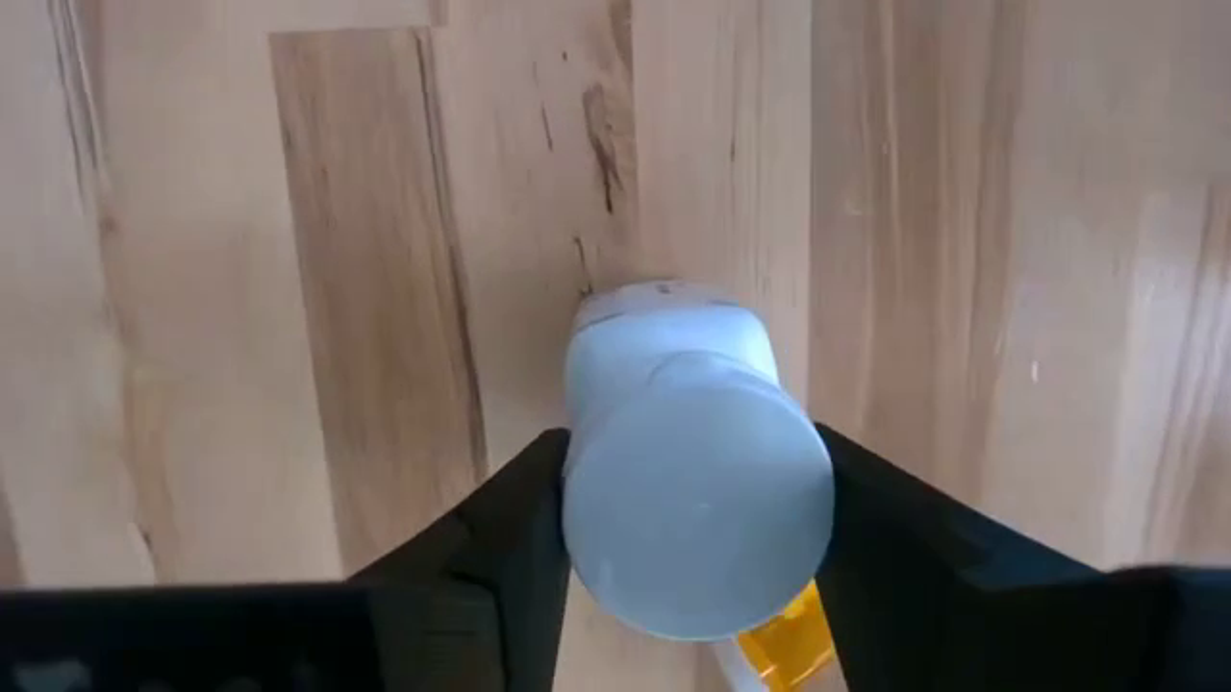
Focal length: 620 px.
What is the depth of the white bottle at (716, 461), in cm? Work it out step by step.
Physical size ≈ 3.5 cm
Edges: (566, 461), (828, 461)
Apparent size = 828 - 566 = 262 px
Depth = focal length × physical size / apparent size = 620 × 3.5 / 262 = 8.3 cm
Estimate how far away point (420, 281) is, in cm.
16.2
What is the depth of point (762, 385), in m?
0.082
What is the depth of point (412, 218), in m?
0.159
